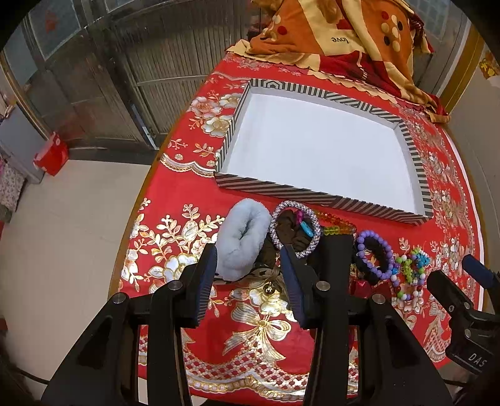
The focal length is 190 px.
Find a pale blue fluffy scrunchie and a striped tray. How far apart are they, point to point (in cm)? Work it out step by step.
Pale blue fluffy scrunchie: at (242, 234), depth ≈ 16.6 cm
Striped tray: at (230, 181), depth ≈ 22.7 cm
Gap in the image plane ≈ 5.6 cm
Depth gap = 22.7 − 16.6 = 6.1 cm
Distance = √(gap in the image plane² + depth gap²) = √(5.6² + 6.1²) = 8.3 cm
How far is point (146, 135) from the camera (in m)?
1.17
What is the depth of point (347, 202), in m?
0.21
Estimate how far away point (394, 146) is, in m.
0.28
